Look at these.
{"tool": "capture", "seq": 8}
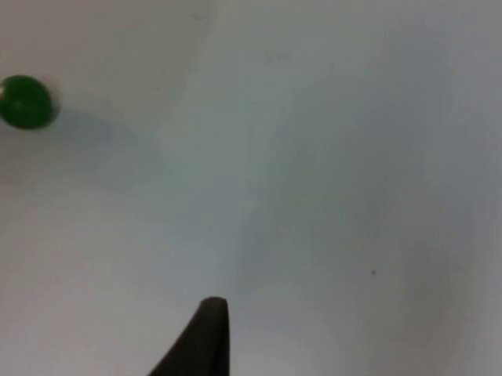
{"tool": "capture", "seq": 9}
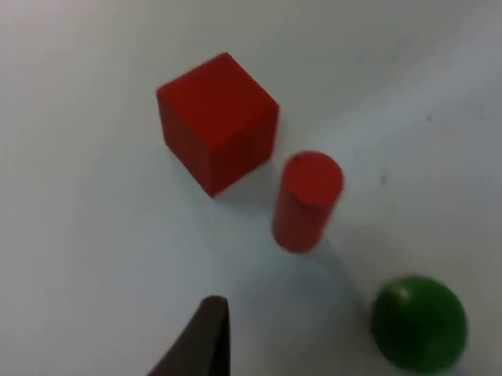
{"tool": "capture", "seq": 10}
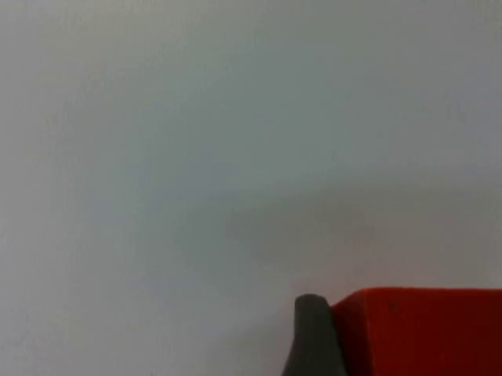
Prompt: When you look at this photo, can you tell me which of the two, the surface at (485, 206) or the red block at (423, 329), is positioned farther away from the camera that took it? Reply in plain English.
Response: The more distant is the surface at (485, 206).

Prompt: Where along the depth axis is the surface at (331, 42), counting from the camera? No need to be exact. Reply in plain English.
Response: Roughly 183 millimeters.

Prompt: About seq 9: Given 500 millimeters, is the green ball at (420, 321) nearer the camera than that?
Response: yes

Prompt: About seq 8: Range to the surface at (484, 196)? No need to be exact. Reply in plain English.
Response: It's 366 millimeters away.

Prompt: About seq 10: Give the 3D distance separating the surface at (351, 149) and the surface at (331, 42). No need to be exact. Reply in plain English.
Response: My estimate is 46 millimeters.

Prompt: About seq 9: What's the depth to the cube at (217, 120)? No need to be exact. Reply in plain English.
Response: Estimated at 234 millimeters.

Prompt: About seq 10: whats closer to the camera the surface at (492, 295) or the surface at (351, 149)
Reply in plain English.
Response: The surface at (492, 295) is closer.

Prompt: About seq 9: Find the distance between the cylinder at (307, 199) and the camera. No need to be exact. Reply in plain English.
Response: The camera is 203 millimeters from the cylinder at (307, 199).

